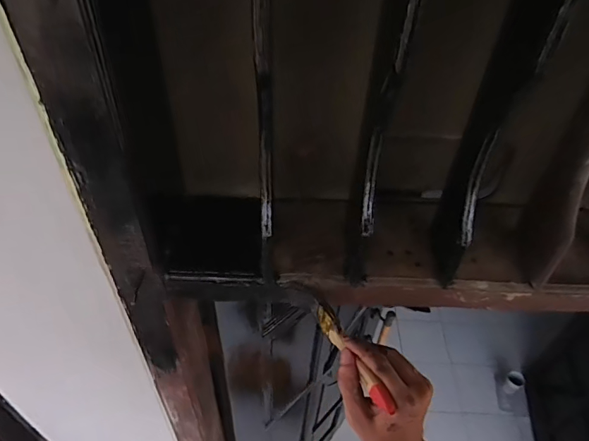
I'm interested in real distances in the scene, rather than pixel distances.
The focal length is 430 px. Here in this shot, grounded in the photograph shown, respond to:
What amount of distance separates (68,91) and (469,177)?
1.167 feet

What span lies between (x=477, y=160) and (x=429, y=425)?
215.7 cm

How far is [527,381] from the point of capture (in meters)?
2.123

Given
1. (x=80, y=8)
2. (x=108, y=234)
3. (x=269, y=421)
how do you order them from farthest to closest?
(x=269, y=421) > (x=108, y=234) > (x=80, y=8)

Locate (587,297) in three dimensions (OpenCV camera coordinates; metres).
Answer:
(0.325, 0.085, 0.477)

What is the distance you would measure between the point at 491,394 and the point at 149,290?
7.448 feet

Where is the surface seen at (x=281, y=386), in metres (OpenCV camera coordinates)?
(-0.048, 0.595, 1.543)

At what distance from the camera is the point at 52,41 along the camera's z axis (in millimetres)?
295

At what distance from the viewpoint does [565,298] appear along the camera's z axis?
18.65 inches

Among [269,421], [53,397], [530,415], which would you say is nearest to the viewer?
[269,421]

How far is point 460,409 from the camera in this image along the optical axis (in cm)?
218.5

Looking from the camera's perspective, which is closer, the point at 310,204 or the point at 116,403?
the point at 310,204

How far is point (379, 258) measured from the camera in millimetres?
497

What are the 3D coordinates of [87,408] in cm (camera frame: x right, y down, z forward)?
(-90.7, 82.1, 188.3)

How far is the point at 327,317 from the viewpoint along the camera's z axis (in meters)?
0.451

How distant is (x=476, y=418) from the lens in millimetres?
2160

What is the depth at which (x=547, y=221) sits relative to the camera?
45.8 centimetres

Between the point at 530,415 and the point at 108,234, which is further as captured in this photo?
the point at 530,415

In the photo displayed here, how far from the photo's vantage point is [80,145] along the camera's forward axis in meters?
0.355

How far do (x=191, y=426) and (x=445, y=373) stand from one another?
5.897 ft

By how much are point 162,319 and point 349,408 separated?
0.248m

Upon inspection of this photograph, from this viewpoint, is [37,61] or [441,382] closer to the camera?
[37,61]

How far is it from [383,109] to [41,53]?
0.862 feet
